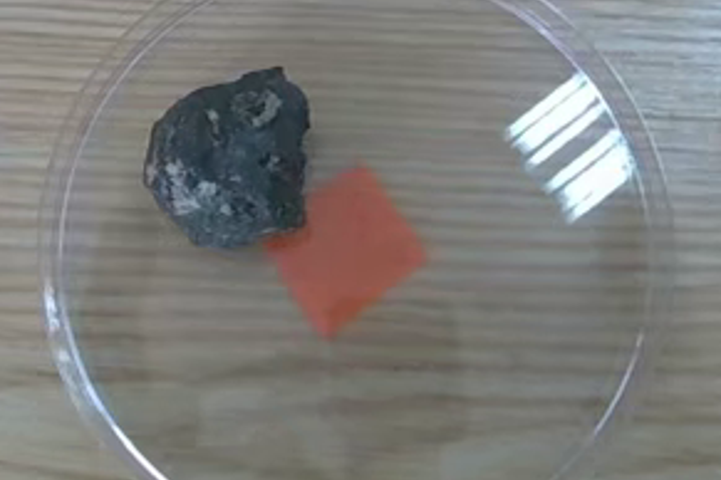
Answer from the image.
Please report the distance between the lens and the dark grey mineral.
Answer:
15.5 cm
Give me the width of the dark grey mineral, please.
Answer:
2.6 cm
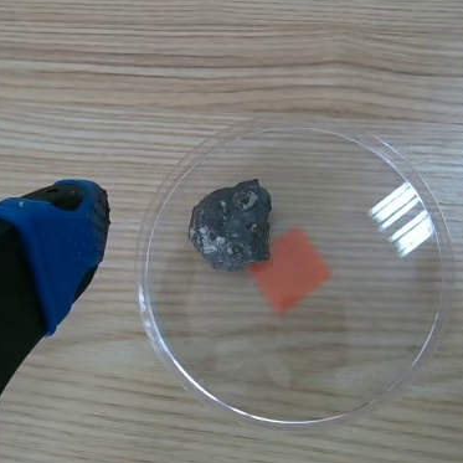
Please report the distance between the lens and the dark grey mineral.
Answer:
15.5 cm
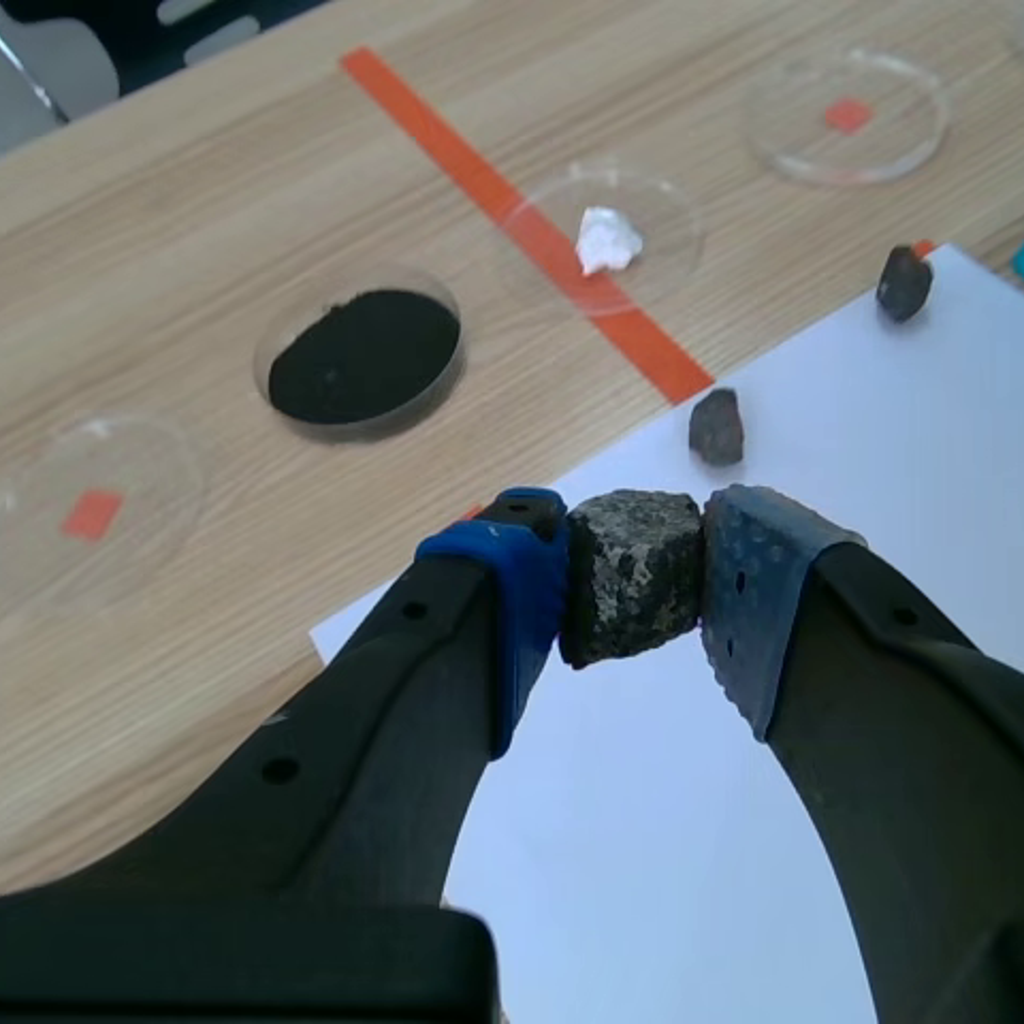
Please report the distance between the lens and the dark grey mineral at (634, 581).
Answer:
13.7 cm
